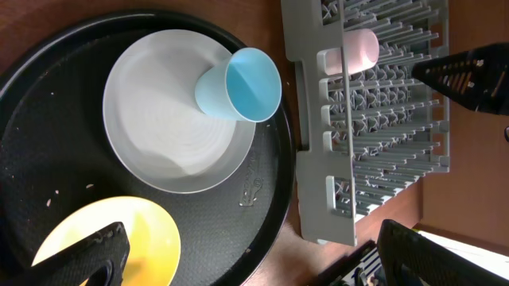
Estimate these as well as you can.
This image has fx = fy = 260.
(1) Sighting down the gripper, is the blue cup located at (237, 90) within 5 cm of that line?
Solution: Yes.
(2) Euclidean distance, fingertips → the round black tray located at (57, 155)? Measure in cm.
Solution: Around 23.4 cm to the round black tray located at (57, 155).
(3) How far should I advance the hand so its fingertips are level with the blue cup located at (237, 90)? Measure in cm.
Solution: About 26.1 cm, forward only.
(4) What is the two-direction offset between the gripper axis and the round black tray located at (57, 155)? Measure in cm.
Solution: The in-plane displacement from the gripper axis to the round black tray located at (57, 155) amounts to 18.4 cm left and 4.3 cm down.
